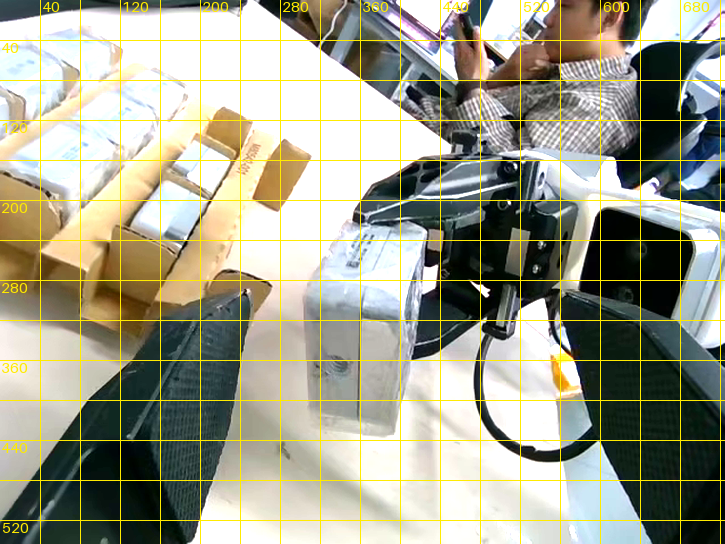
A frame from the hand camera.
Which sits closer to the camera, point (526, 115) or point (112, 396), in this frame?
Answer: point (112, 396)
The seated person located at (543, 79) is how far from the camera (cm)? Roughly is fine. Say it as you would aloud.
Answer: ninety-six centimetres
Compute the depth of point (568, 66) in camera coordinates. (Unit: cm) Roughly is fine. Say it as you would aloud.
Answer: ninety centimetres
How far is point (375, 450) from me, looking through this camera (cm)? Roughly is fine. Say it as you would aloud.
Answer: twenty-three centimetres
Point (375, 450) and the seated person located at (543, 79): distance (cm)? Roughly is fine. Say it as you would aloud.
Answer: ninety-eight centimetres
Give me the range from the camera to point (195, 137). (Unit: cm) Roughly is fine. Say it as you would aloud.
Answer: twenty-six centimetres
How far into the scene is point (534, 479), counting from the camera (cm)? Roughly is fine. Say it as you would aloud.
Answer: twenty-seven centimetres
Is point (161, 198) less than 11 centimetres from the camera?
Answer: no
